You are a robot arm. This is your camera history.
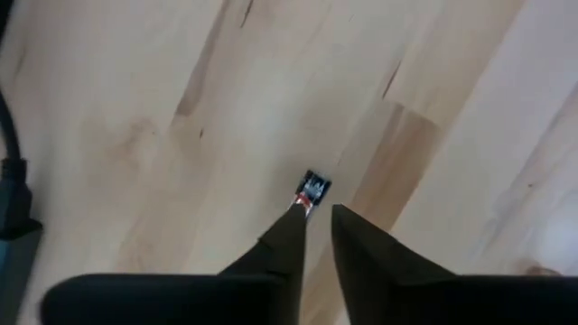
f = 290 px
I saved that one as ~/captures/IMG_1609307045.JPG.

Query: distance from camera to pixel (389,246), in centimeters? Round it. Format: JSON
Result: {"result_cm": 7}
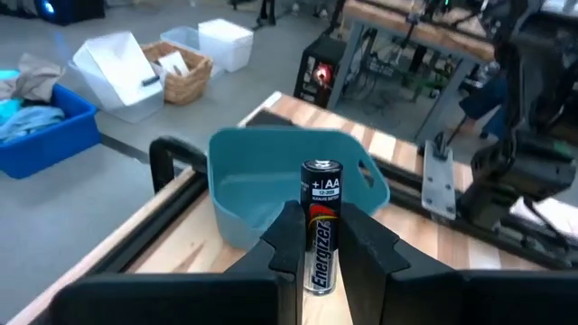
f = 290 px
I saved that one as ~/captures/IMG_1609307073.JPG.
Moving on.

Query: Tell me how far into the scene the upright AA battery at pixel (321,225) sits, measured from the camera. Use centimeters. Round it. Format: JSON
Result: {"result_cm": 10}
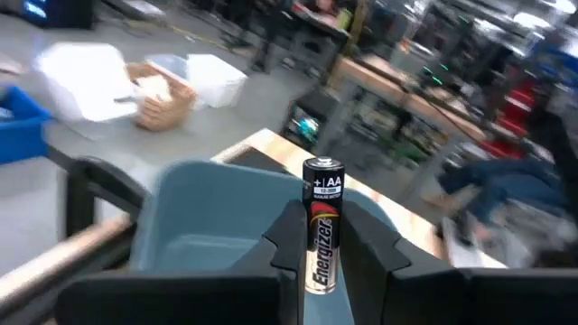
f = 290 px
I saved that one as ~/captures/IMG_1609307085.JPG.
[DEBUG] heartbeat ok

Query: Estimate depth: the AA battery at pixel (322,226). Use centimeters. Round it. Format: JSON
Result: {"result_cm": 10}
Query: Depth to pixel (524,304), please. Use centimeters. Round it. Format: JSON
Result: {"result_cm": 4}
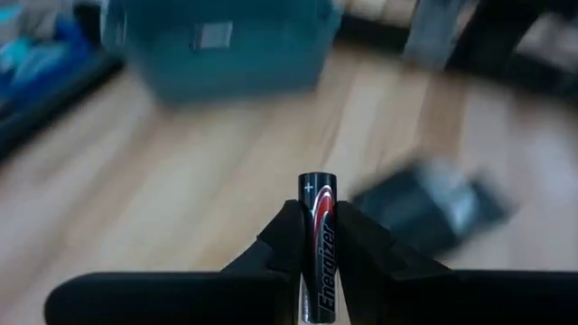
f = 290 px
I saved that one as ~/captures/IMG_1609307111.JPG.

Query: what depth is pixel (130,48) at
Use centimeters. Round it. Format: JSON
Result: {"result_cm": 23}
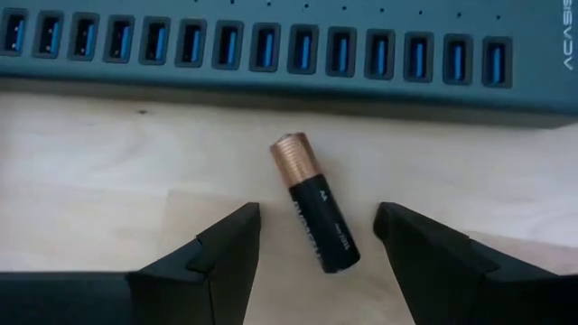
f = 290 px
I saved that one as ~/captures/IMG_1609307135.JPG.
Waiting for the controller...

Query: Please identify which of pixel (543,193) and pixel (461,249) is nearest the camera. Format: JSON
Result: {"result": "pixel (461,249)"}
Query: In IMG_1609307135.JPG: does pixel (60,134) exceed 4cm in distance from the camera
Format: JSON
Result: {"result": true}
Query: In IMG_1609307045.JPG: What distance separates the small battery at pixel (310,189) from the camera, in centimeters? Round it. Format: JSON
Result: {"result_cm": 15}
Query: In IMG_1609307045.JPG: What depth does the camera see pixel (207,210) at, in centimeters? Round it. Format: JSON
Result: {"result_cm": 16}
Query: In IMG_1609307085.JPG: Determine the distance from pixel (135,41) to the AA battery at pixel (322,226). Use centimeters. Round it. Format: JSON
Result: {"result_cm": 334}
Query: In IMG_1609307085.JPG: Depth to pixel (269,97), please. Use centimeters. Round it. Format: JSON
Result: {"result_cm": 297}
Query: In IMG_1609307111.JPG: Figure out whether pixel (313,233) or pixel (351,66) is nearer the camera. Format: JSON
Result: {"result": "pixel (313,233)"}
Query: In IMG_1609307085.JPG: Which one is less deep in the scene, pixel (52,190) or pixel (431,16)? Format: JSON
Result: {"result": "pixel (52,190)"}
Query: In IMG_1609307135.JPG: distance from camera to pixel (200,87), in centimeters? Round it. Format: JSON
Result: {"result_cm": 9}
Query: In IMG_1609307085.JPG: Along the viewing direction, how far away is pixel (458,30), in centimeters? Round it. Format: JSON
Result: {"result_cm": 143}
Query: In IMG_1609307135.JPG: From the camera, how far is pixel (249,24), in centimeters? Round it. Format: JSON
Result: {"result_cm": 9}
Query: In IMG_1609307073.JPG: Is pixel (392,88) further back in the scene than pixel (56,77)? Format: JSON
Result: {"result": true}
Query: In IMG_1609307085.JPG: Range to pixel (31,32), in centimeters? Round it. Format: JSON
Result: {"result_cm": 219}
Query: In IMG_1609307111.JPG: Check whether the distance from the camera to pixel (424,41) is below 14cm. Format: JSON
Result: {"result": false}
